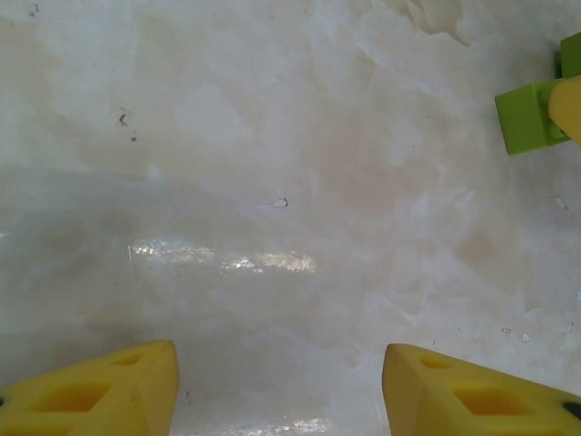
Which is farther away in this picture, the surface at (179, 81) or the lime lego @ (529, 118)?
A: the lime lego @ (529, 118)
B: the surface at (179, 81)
A

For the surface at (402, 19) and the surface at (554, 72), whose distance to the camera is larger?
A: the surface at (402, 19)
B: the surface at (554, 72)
B

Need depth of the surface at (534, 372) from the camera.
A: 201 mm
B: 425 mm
A

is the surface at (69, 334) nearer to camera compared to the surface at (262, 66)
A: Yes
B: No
A

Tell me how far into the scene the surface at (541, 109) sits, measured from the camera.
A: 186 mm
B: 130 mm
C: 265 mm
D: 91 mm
A

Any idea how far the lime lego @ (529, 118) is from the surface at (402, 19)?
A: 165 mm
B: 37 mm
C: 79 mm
C

